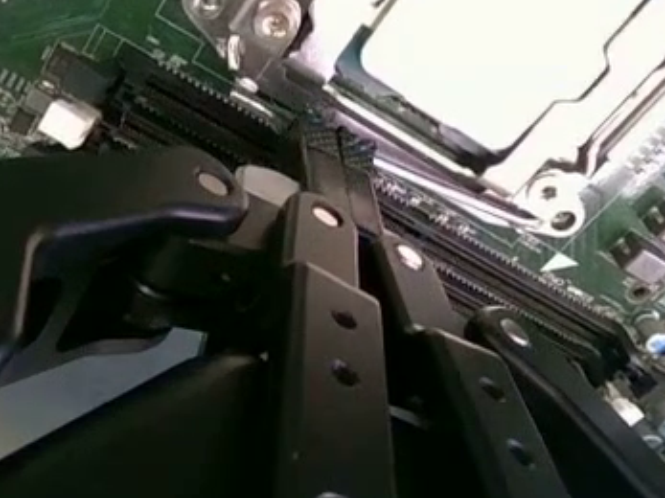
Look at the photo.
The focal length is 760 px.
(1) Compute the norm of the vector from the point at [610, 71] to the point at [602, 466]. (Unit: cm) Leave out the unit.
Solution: 8.3
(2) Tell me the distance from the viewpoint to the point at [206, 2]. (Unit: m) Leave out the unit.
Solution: 0.143
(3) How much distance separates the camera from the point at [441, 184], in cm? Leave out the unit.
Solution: 16.7
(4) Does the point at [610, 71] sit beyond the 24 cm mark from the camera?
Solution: nope
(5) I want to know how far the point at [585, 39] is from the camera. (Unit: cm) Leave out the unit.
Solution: 14.6
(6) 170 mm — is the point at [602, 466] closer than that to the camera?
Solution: yep
